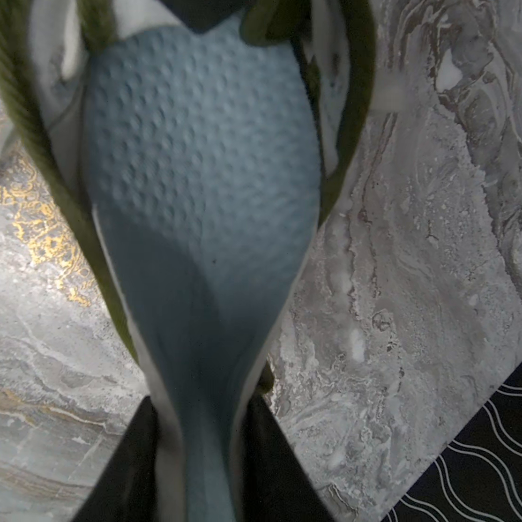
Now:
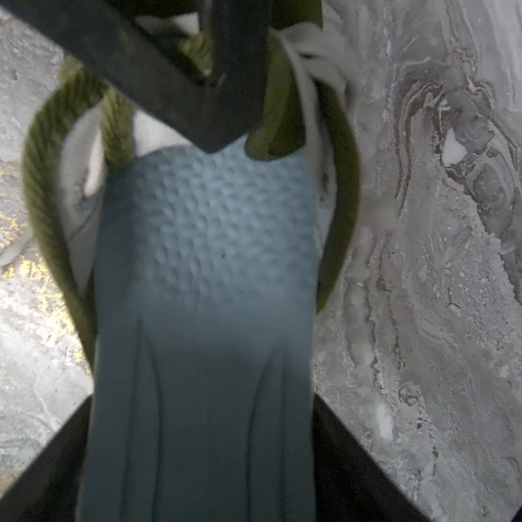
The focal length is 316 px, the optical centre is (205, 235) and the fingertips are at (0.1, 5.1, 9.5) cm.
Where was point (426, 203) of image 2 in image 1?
[415, 132]
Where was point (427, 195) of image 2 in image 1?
[416, 123]
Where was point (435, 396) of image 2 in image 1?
[406, 322]
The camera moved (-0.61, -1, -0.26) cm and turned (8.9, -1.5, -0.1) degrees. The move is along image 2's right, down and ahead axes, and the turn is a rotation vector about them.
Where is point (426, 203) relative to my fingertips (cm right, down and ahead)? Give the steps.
Same point in image 1: (415, 132)
Lens distortion: small, but non-square pixels can throw off triangulation
Depth by eye ≈ 20.7 cm
Right of the camera ≈ 14.6 cm
Down from the camera ≈ -1.9 cm
Offset = (right, down, depth) − fingertips = (14.6, -1.9, 20.7) − (0.1, 5.1, 9.5) = (14.5, -7.0, 11.2) cm
Is that point where the fingertips would close? no
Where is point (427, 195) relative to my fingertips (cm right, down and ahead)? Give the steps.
Same point in image 1: (416, 123)
Lens distortion: small, but non-square pixels can throw off triangulation
Depth by eye ≈ 20.6 cm
Right of the camera ≈ 14.6 cm
Down from the camera ≈ -2.4 cm
Offset = (right, down, depth) − fingertips = (14.6, -2.4, 20.6) − (0.1, 5.1, 9.5) = (14.5, -7.5, 11.1) cm
Is that point where the fingertips would close? no
